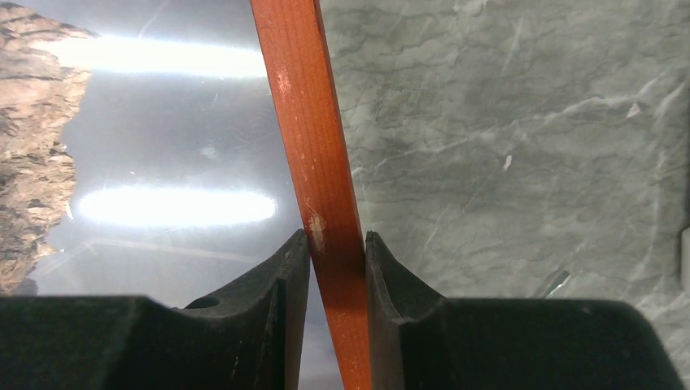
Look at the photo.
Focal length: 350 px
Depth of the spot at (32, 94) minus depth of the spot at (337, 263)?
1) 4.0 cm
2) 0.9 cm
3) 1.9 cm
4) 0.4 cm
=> 1) 4.0 cm
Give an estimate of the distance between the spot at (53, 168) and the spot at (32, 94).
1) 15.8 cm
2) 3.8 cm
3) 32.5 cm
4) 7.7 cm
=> 2) 3.8 cm
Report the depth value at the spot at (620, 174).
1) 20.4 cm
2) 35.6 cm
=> 1) 20.4 cm
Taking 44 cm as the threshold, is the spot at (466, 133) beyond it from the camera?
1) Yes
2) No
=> 2) No
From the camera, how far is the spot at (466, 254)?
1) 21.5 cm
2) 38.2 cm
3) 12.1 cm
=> 1) 21.5 cm
